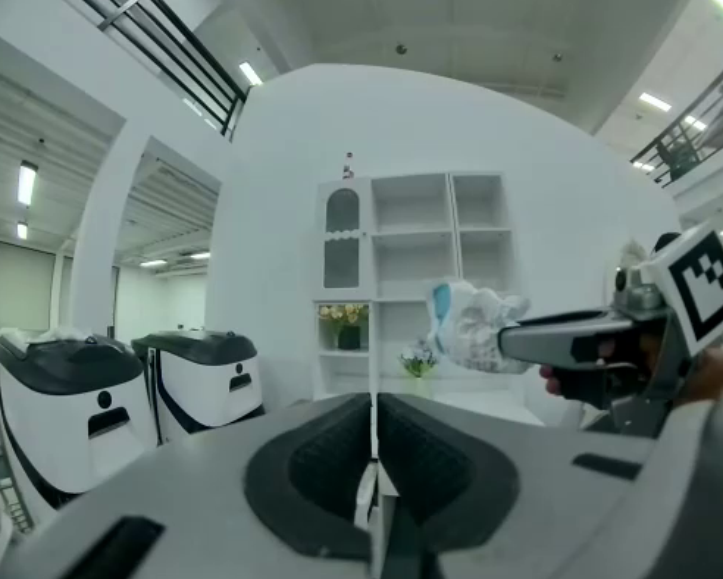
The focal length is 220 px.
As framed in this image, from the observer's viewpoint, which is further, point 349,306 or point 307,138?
point 307,138

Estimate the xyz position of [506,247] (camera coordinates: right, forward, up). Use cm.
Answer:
(73.1, 98.5, 20.8)

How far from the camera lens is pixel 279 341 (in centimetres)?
143.0

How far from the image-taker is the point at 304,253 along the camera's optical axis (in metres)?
1.44

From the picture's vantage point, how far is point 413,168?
4.300 feet

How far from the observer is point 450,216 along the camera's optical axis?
988 mm

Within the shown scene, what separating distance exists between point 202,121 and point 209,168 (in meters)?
0.43

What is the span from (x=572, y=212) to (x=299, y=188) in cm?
185.5

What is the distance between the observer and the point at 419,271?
123.0cm

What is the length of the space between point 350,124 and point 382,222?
0.93m

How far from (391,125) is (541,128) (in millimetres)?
1130

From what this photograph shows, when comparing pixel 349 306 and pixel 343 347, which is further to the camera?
pixel 343 347

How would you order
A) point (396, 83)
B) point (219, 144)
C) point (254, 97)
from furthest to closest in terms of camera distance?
point (254, 97), point (219, 144), point (396, 83)

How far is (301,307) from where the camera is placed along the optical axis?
1410mm

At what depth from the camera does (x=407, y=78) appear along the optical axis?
4.686 ft

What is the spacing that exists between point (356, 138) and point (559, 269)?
1.60 meters

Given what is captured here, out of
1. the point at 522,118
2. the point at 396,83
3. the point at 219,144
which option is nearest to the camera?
the point at 522,118

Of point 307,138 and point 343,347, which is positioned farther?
point 307,138

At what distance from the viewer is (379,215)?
4.326 feet

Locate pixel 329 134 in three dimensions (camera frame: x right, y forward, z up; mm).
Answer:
(-257, 1517, 1221)

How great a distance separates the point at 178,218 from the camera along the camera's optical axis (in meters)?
2.79

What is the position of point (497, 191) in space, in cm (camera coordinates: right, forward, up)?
(73.3, 101.5, 52.5)

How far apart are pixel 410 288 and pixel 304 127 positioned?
162.2 cm
